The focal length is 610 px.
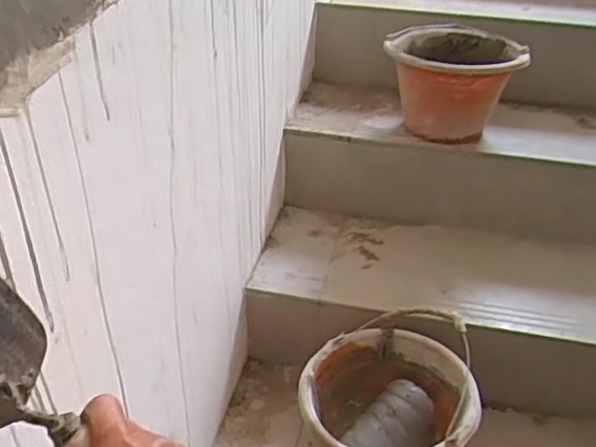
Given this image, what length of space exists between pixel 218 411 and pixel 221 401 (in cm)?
1.9

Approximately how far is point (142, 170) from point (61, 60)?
16.9 centimetres

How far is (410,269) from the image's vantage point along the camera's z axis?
1.25 meters

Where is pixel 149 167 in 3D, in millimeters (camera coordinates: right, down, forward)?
(-149, -56, 609)

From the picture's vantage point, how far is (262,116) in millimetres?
1006

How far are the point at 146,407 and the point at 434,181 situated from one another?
0.77 m

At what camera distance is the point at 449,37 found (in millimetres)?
1156

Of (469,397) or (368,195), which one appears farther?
(368,195)

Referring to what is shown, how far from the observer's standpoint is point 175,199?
2.258 ft

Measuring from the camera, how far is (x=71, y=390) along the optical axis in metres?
0.51

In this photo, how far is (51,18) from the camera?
42.2cm

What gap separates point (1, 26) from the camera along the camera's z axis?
374mm

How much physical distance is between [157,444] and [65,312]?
0.567 ft

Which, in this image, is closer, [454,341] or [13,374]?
[13,374]

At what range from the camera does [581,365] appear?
3.318ft

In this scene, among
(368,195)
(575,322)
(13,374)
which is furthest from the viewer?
(368,195)

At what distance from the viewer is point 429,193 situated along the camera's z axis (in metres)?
1.26

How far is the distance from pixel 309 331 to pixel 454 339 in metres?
0.27

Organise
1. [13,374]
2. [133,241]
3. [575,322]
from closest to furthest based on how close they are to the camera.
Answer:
[13,374] → [133,241] → [575,322]

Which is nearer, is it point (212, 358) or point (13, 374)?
point (13, 374)

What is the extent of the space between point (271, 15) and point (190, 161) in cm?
35.7

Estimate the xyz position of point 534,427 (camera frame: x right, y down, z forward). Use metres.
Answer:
(0.402, 0.347, 1.032)

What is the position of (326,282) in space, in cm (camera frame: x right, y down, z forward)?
(5.0, 10.4, 106.1)
